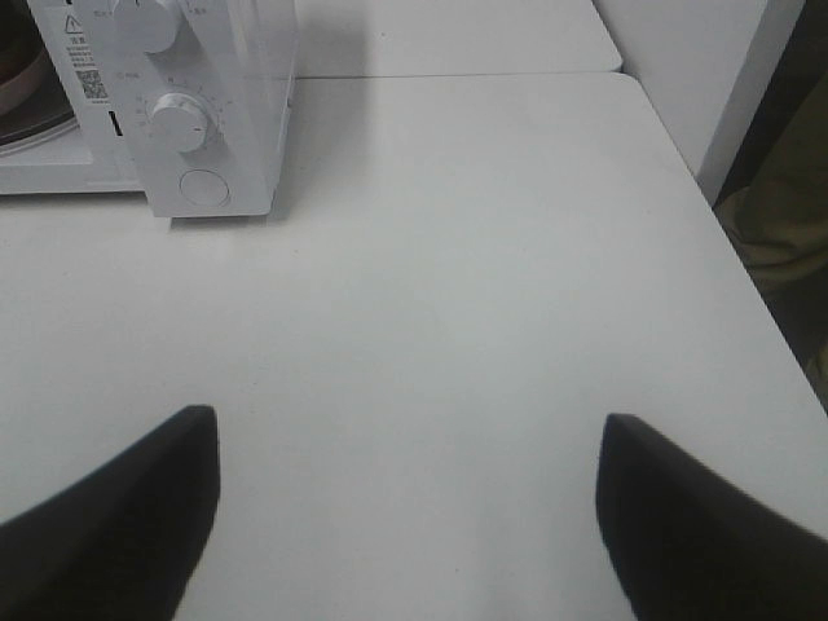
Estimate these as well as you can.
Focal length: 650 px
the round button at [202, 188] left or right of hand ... Left.
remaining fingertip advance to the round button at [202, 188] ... 39.2 centimetres.
